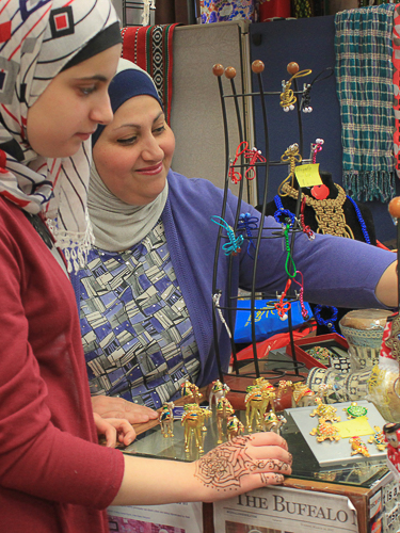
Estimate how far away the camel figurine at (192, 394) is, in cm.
121.2
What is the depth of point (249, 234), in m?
1.343
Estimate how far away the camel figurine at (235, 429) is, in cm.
108.7
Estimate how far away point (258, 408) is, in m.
1.128
